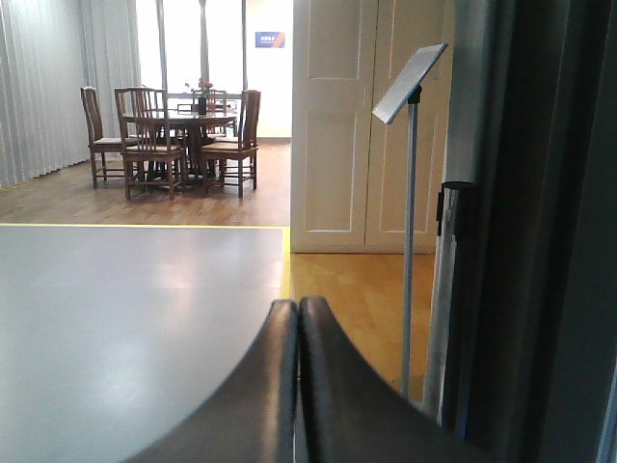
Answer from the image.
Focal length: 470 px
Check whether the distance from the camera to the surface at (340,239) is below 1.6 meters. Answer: no
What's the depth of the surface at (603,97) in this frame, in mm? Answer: 278 millimeters
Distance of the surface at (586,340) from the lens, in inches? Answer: 12.0 inches
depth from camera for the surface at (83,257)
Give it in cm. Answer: 303.9 centimeters
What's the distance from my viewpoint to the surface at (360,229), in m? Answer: 3.126 meters
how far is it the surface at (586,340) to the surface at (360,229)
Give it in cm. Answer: 283.0 centimeters
